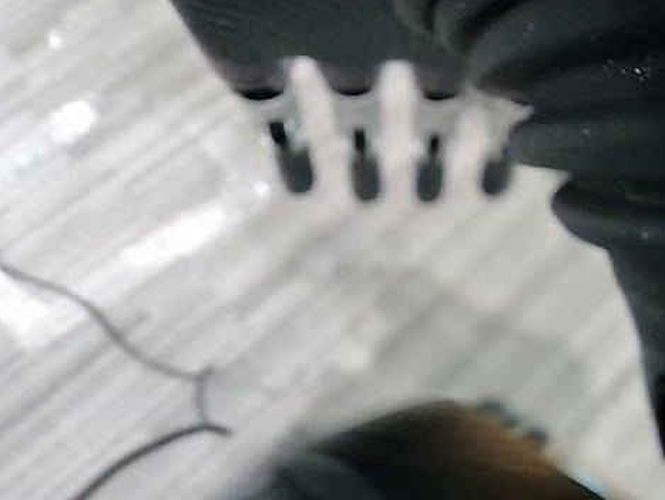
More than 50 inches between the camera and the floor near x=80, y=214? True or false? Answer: False
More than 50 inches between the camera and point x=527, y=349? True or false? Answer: False
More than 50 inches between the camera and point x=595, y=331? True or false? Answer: False
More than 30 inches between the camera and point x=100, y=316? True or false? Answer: False
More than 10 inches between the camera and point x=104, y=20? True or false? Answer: True
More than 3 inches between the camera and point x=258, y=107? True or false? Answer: True
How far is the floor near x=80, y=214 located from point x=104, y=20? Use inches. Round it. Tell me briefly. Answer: They're about 14 inches apart.
